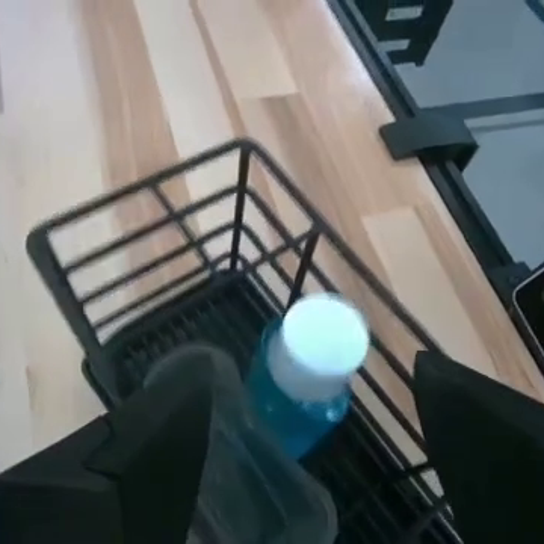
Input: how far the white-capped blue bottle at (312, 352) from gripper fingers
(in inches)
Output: 0.6 inches
